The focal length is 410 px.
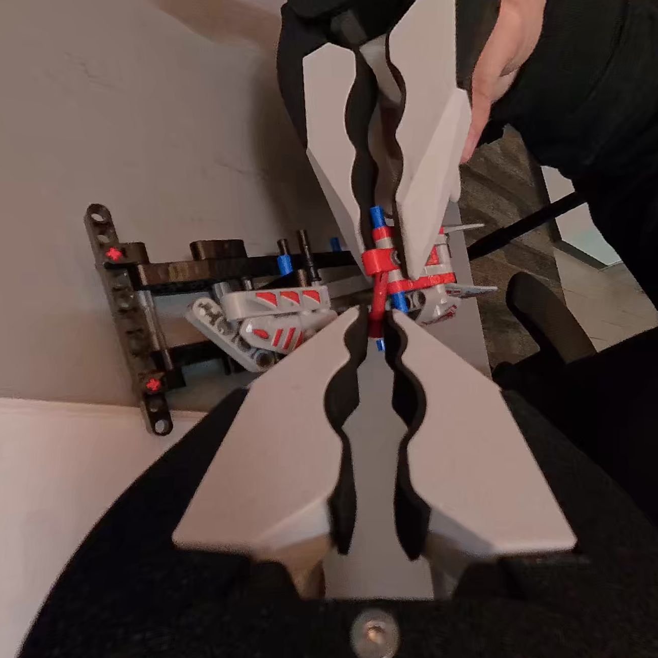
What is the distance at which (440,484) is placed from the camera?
0.070 meters

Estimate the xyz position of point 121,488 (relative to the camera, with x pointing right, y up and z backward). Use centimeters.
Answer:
(-7.5, -6.0, -15.9)

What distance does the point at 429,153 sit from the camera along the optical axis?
141 mm

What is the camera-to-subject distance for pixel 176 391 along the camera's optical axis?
7.15 inches

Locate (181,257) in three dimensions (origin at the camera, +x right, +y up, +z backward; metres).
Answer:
(-0.066, 0.031, -0.201)

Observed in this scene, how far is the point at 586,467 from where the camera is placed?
0.070 m

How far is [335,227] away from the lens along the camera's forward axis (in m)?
0.270

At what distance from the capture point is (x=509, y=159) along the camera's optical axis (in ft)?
8.095

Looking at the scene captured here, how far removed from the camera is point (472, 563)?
2.38 inches

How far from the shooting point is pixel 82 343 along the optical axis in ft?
0.551

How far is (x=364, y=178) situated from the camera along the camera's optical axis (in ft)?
0.533

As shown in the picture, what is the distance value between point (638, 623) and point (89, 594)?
7.6 centimetres

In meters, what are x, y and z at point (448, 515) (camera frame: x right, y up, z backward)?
(0.020, -0.032, -0.064)
